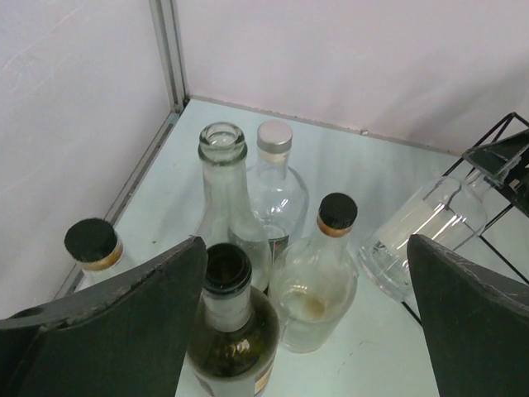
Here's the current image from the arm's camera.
Q: From the camera's view, which side of the black cap near (91, 236) should you push, right or left, to slide it toward the dark green wine bottle near (232, 347)?
A: left
Q: Horizontally speaking, is the black cap near (91, 236) between the dark green wine bottle near (232, 347) and the right edge of the image?
A: no
Q: If y grows downward from the top of the photo, does the silver cap near (274, 130) have a smaller y than the black cap near (91, 236)?
A: yes
